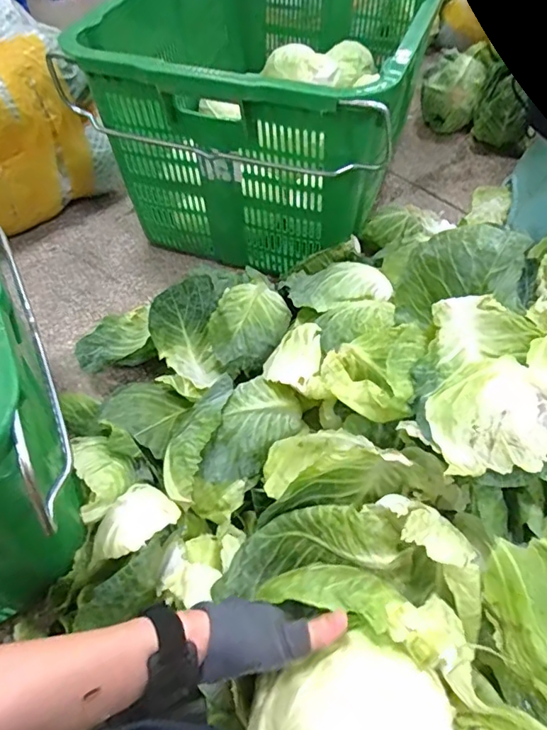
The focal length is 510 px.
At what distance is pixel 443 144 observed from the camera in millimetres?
1184

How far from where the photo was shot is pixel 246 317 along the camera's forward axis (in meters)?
0.696

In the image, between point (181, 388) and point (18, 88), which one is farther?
point (18, 88)

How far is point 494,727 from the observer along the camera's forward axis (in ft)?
1.284

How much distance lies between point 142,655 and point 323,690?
0.138 m

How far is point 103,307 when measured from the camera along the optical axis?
91.8 centimetres

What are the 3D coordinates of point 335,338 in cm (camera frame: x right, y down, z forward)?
(7.3, -3.1, 60.1)

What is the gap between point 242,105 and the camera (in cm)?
65.3

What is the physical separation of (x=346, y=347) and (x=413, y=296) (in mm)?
90

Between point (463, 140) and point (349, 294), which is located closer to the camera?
point (349, 294)

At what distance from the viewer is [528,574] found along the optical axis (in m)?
0.394

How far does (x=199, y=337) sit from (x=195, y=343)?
0.011m

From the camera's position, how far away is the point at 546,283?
774 millimetres

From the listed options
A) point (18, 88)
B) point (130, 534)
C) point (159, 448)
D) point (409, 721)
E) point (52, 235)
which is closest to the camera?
point (409, 721)

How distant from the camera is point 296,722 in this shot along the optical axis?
1.221 feet

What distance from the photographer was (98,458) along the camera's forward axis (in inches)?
23.42

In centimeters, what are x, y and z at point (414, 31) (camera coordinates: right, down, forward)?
(19.4, -45.7, 70.3)

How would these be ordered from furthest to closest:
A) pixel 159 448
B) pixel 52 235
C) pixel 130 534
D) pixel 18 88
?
1. pixel 52 235
2. pixel 18 88
3. pixel 159 448
4. pixel 130 534

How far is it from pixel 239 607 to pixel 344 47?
1.016 metres

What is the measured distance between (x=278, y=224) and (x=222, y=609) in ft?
1.987

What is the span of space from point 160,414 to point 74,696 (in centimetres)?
37.9

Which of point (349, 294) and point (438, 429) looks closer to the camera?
point (438, 429)

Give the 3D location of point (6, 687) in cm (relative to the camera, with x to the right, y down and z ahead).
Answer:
(-15.0, 18.2, 28.9)
